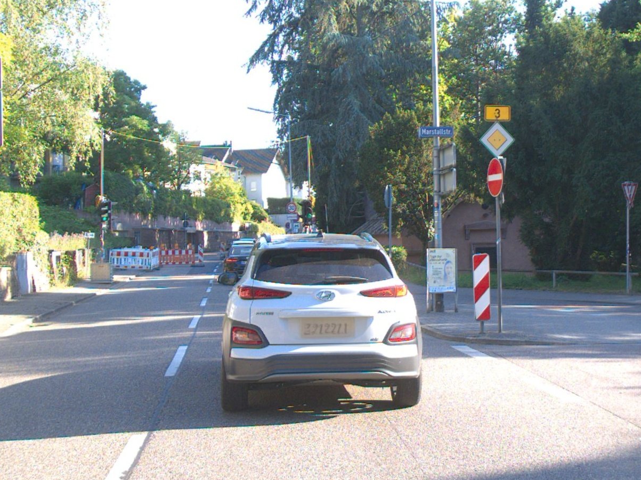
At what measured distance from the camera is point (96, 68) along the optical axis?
25.5m

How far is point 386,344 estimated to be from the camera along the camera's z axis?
7.00 metres

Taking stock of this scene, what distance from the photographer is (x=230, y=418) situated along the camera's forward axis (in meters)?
7.29

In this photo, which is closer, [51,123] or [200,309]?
[200,309]

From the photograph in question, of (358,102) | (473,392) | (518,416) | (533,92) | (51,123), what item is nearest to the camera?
(518,416)

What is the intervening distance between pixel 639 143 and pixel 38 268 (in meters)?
19.9

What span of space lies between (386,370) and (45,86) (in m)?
21.5

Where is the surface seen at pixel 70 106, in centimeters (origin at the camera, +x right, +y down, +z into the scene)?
(-744, -379, 2616)

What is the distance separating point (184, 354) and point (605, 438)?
6762 millimetres

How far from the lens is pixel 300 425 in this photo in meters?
6.89

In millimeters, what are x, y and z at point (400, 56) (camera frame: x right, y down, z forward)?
(5378, -11791, 57547)

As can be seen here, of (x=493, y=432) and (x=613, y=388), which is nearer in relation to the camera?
(x=493, y=432)

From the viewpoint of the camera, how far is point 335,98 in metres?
62.2

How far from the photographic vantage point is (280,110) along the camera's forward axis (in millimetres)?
60522

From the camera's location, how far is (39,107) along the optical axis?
2719 centimetres

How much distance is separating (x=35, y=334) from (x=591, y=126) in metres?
17.4

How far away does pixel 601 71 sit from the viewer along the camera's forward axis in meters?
27.8

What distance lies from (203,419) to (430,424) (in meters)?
1.92

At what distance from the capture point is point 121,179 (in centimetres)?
6673

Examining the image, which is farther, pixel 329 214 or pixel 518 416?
pixel 329 214

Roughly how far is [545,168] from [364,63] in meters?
25.2

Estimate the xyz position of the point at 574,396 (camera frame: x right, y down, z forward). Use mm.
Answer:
(2483, 1467, 8302)

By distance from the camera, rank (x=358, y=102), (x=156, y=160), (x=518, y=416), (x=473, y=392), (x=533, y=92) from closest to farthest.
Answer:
(x=518, y=416), (x=473, y=392), (x=533, y=92), (x=358, y=102), (x=156, y=160)
